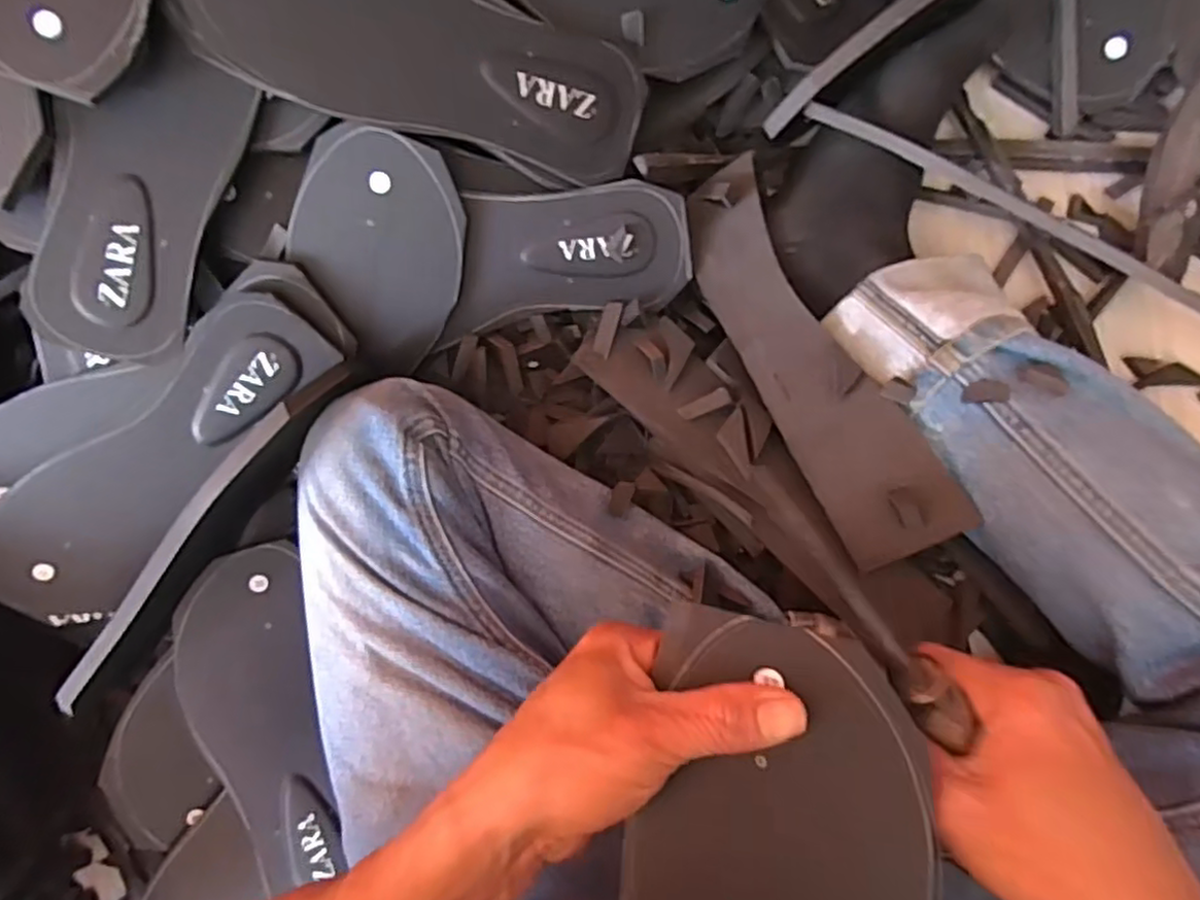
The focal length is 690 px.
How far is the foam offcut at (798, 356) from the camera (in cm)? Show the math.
Edges: (699, 189), (927, 549)
Real span ≈ 25.6 cm
Span in the image = √((927 - 699)² + (549 - 189)²) = 426 px
Depth = focal length · real span / span in the image = 690 · 25.6 / 426 = 41.5 cm
